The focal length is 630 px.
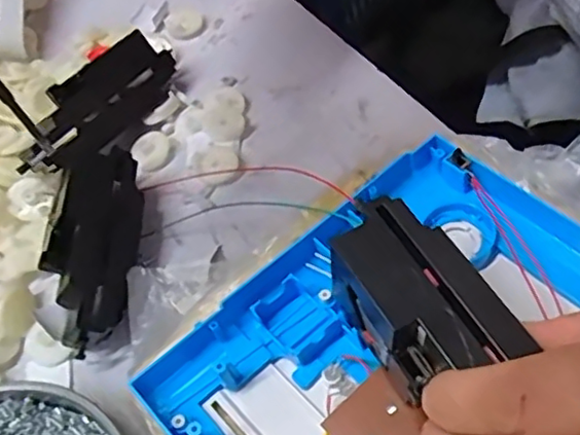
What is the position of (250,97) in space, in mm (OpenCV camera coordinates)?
(-22, -68, 371)

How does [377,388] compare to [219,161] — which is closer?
[377,388]

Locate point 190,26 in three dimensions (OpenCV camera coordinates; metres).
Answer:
(-0.061, -0.120, 0.418)

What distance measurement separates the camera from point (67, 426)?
0.853 ft

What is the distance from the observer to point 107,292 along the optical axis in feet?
0.950

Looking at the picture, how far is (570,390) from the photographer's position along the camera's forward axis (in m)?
0.133

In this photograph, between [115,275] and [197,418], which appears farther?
[115,275]

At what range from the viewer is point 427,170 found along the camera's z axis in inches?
10.83

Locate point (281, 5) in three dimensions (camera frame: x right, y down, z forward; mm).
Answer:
(-4, -136, 420)

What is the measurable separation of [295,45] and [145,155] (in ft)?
0.378

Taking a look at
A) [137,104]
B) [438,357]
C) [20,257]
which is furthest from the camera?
[137,104]

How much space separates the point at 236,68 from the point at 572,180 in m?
0.213

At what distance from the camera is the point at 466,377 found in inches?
6.22

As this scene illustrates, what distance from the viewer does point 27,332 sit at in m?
0.301

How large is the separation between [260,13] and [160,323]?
0.225 meters

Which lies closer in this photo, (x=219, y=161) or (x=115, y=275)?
(x=115, y=275)

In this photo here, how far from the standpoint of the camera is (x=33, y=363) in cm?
29.7

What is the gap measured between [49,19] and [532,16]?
12.78 inches

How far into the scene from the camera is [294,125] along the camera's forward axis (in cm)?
35.6

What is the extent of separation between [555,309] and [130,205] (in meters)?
0.200

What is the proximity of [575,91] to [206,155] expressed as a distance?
0.697 ft

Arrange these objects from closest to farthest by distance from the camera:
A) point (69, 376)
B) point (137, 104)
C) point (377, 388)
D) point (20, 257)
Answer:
point (377, 388) < point (69, 376) < point (20, 257) < point (137, 104)

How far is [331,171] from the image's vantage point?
0.331 meters
